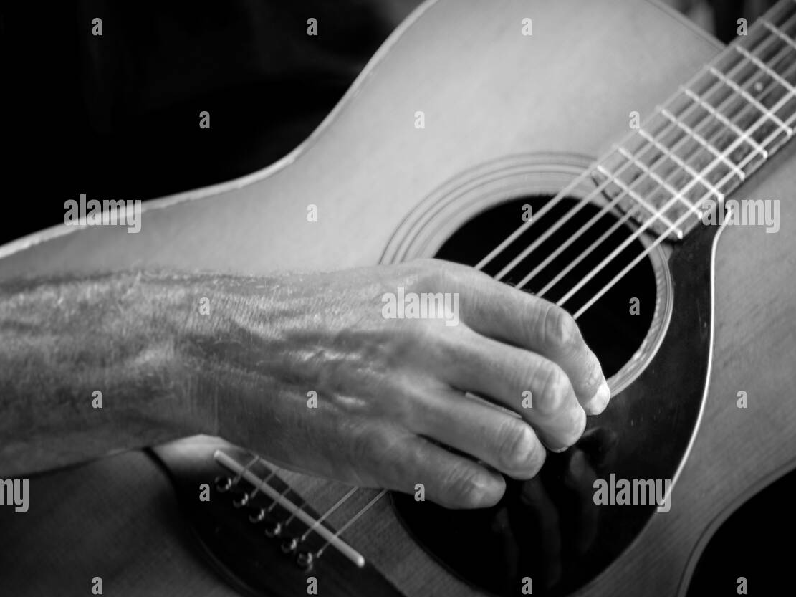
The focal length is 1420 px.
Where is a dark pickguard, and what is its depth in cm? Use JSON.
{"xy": [607, 446], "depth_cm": 62.7}
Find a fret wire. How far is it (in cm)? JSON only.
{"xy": [753, 102], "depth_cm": 70.0}
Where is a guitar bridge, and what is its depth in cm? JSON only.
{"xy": [275, 539], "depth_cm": 61.4}
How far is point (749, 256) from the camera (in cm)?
66.6
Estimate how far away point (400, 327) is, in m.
0.571
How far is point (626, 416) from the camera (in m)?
0.629
